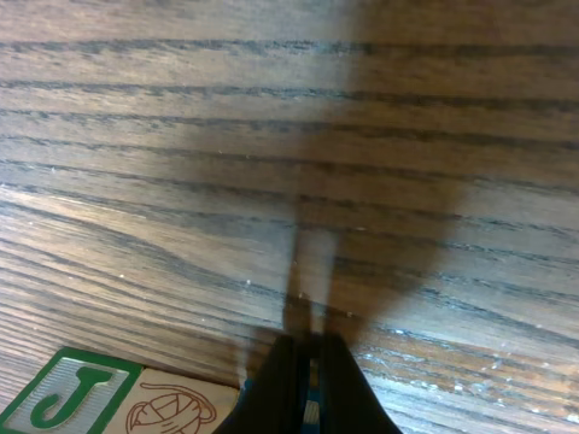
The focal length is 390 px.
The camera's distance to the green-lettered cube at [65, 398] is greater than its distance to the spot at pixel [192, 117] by four centimetres.
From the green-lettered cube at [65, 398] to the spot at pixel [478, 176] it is twelve centimetres.
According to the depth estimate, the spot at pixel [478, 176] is seven centimetres from the camera.
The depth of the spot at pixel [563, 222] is seven centimetres.
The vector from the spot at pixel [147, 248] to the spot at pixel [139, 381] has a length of five centimetres.
